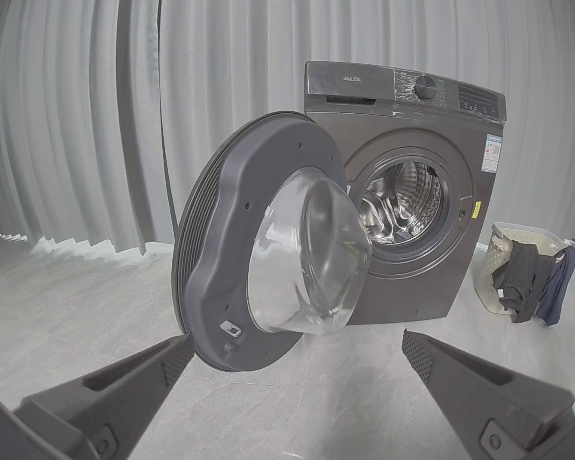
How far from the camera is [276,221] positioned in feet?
0.899

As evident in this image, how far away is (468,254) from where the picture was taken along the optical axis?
629mm

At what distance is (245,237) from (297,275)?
77 mm

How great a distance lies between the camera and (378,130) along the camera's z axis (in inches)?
19.72

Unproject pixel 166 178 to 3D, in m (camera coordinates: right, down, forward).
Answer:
(-0.674, -0.285, 1.141)

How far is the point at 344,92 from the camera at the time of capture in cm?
46.2

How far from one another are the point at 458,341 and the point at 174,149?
1544mm

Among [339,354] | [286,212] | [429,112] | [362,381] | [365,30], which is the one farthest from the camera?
[365,30]

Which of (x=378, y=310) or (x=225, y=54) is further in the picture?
(x=225, y=54)

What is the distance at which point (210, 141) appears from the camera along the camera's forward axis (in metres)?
1.034

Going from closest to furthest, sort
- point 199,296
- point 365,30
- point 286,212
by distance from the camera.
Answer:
point 199,296 → point 286,212 → point 365,30

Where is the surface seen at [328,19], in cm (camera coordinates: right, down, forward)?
(18.4, -97.6, 77.8)

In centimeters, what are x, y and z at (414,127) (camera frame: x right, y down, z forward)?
(32.5, -26.2, 49.0)

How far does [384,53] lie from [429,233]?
2.836 ft

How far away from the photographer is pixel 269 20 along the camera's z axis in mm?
818

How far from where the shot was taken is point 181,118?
1.006m

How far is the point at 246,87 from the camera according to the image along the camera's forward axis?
3.071ft

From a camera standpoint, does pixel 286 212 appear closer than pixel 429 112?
Yes

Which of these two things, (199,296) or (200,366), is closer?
(199,296)

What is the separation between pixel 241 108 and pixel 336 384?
1.194 metres

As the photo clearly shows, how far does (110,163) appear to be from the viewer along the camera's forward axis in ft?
3.115

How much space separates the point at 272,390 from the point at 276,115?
2.285ft

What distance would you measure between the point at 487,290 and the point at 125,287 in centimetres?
174.6
